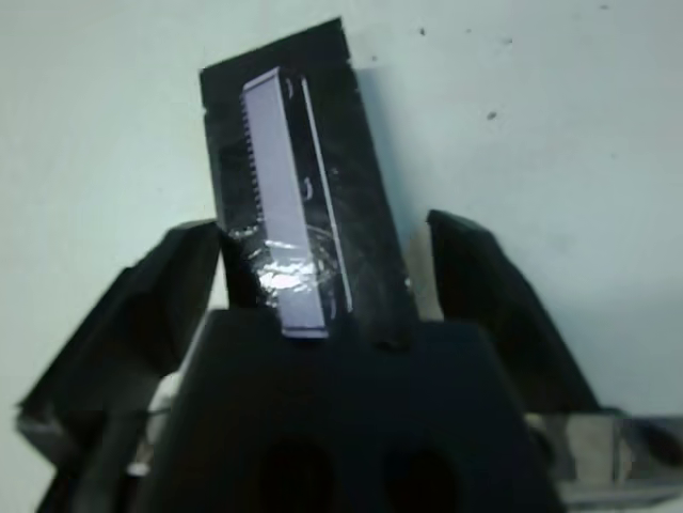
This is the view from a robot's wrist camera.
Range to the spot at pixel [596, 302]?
99 millimetres

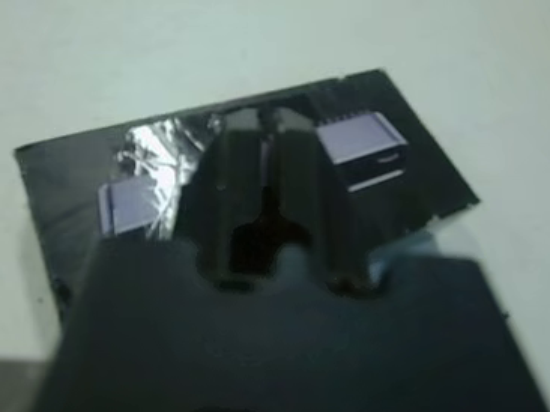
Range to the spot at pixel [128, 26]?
159 millimetres

